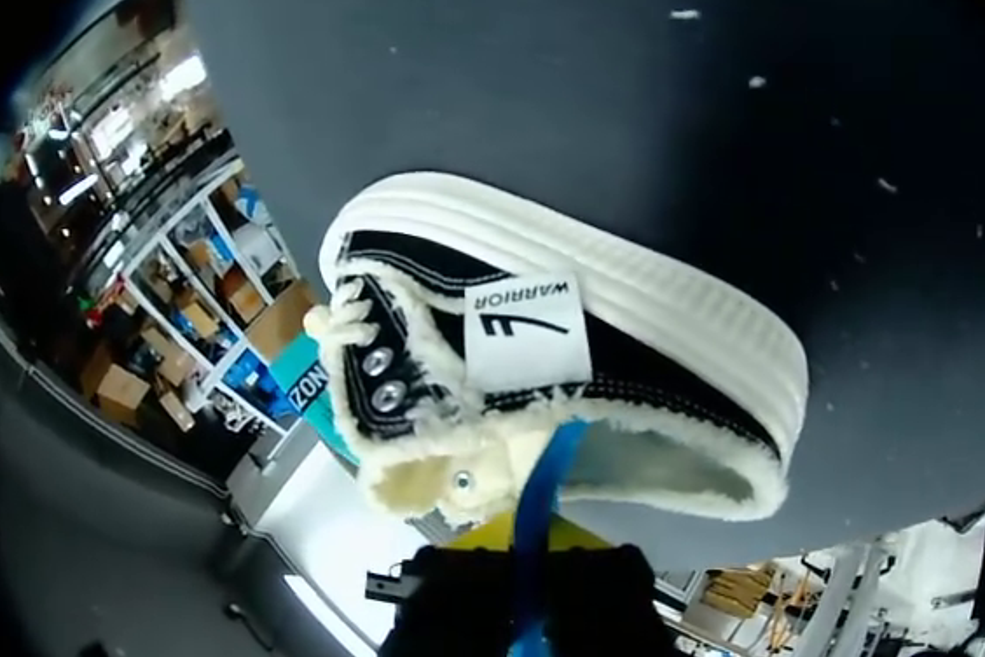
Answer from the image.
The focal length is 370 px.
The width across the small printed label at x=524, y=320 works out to thirty-six millimetres.
